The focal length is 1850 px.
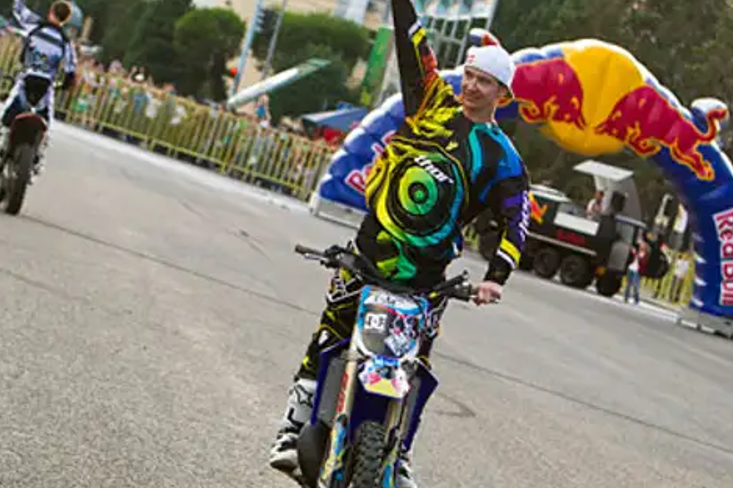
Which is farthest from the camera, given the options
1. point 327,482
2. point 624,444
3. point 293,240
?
point 293,240

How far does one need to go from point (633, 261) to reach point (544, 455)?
31426 mm

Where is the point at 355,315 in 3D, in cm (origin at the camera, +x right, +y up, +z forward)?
(-4, -26, 664)

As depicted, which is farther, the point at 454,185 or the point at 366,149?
the point at 366,149

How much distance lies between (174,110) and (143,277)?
31.5 m

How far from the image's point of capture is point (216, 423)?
354 inches

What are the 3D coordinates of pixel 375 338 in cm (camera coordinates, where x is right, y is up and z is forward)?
(3, -32, 631)

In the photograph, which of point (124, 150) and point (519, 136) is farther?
point (519, 136)

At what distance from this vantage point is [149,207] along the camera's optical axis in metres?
23.1

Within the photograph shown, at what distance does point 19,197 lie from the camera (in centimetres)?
1630

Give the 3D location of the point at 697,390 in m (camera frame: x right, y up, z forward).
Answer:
(3.48, -1.54, 19.55)

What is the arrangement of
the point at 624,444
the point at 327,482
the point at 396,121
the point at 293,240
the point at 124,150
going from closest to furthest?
the point at 327,482, the point at 624,444, the point at 293,240, the point at 396,121, the point at 124,150

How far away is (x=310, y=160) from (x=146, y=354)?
3405cm

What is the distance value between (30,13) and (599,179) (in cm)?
3205

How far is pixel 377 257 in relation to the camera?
6.50m

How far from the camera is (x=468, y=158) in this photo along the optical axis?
658 cm

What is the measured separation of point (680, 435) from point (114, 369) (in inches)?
238

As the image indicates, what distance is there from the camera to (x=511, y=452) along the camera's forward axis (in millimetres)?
10839

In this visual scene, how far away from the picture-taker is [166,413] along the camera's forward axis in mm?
8906

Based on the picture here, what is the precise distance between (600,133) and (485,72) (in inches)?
954

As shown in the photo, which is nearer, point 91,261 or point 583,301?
point 91,261

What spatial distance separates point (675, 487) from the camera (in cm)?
1130

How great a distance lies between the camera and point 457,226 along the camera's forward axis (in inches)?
259
